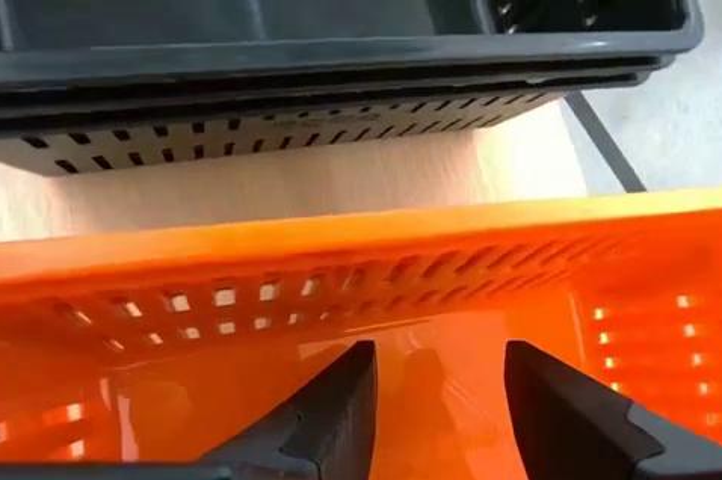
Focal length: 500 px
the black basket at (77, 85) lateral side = left
